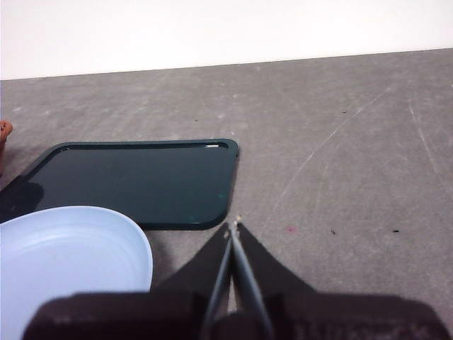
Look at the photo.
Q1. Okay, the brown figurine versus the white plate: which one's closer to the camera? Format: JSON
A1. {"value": "white plate"}

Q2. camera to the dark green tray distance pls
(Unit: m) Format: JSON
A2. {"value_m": 0.355}

